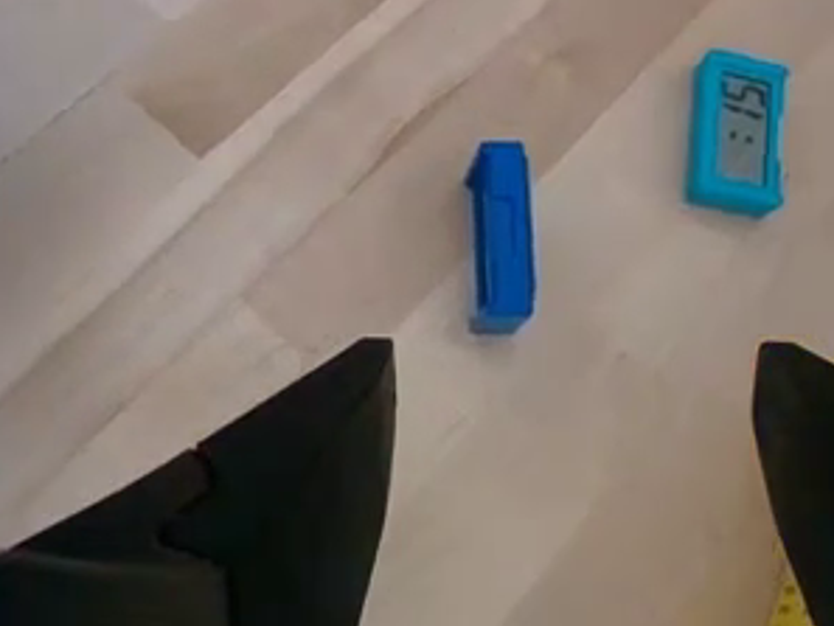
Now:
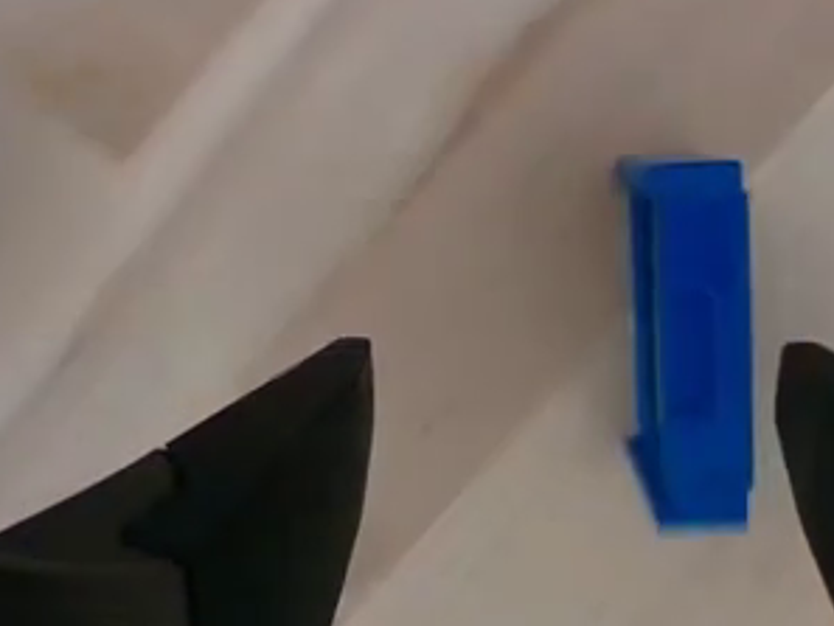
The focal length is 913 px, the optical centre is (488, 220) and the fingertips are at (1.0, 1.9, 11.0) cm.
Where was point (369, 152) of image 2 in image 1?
[336, 163]
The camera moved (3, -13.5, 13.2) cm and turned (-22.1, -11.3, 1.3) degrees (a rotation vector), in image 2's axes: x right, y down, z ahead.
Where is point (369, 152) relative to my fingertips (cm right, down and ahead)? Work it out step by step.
Same point in image 1: (336, 163)
Lens distortion: small
Corrected for the turn = (336, 163) rotated by (22.1, 11.3, -1.3) degrees = (508, -214)
Parallax in y = -214 - 152 = -366 px
Pixels from centre = -214 - 220 = -434 px
Depth = (focal length * move down - pixels from centre * move ahead) / parallax = (913 * (-13.5) - (-434) * 13.2) / (-366) = (-12325.5 - (-5728.8)) / (-366) = -6596.7 / (-366) = 18.0 cm
Right of the camera = (x - centre x) * depth / focal length = (369 - 488) * 18.0 / 913 = -2.3 cm
Down from the camera = (y - centre y) * depth / focal length = (152 - 220) * 18.0 / 913 = -1.3 cm
From the fingertips = (right, down, depth) - fingertips = (-2.3, -1.3, 18.0) - (1.0, 1.9, 11.0) = (-3.3, -3.2, 7.0) cm
If I closed now, would that point be between the fingertips? no
